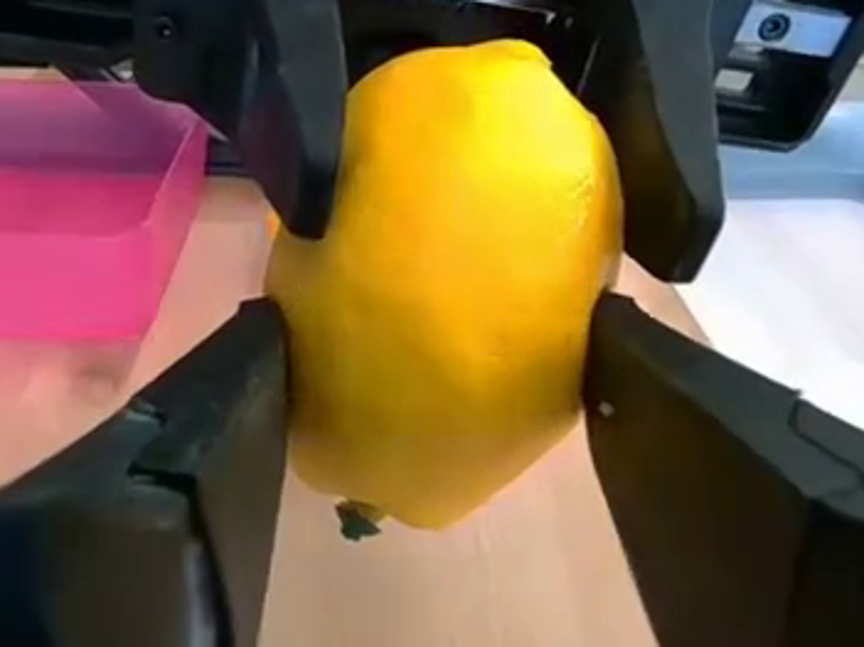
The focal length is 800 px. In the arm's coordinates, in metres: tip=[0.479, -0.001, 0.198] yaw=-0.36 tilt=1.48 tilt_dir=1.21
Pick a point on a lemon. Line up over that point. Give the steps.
Lemon: at (444, 281)
Spot straight below the gripper: (429, 341)
Error right in the picture ≈ -0.002 m
Error up in the picture ≈ -0.010 m, ignoring height (the point only appears above the landing spot because of the viewpoint)
Picture right, in the arm's axes = (cos(yaw), sin(yaw)) = (cos(-0.36), sin(-0.36)) = (0.936, -0.352)
Picture up, in the arm's axes = (-sin(yaw), cos(yaw)) = (0.352, 0.936)
Move = error right × picture right + error up × picture up = -0.002 × (0.936, -0.352) + (-0.010) × (0.352, 0.936) = (-0.005, -0.009) m
Goal = tip + move = (0.479, -0.001) + (-0.005, -0.009) = (0.474, -0.010) m
Distance to move = √((-0.005)² + (-0.009)²) = 0.010 m
Lined up before the move (within 0.02 m)? 0.010 < 0.02, so yes
